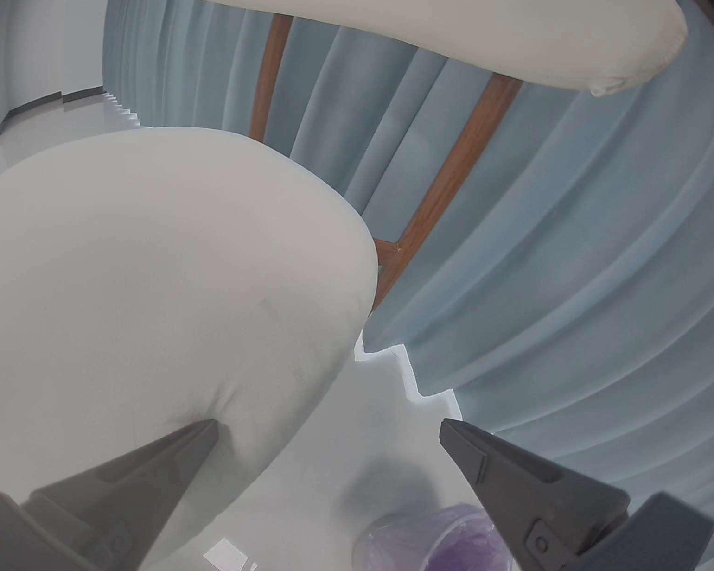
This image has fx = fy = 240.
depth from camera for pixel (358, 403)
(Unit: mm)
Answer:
about 558mm
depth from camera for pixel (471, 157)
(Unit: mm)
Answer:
about 224mm
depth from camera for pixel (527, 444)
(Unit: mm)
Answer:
about 501mm
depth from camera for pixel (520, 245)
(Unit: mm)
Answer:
about 441mm
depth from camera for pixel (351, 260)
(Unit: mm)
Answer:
about 196mm
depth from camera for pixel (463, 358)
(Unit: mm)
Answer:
about 524mm
